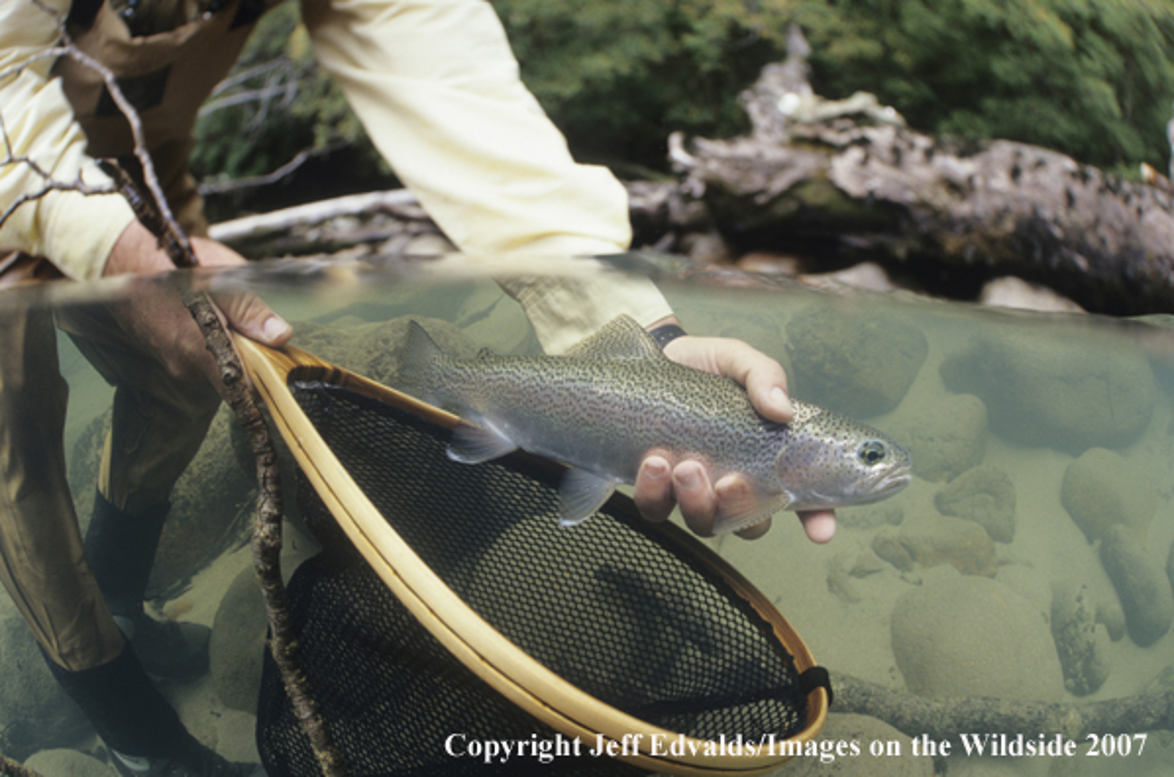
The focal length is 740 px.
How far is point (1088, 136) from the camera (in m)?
0.692
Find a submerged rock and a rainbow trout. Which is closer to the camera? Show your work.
Submerged rock: pixel (1057, 387), depth ≈ 112.9 cm
Rainbow trout: pixel (648, 418), depth ≈ 48.1 cm
Depths: 48.1 < 112.9
Closer: rainbow trout
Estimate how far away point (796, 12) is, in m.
0.831
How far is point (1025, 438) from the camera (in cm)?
112.9
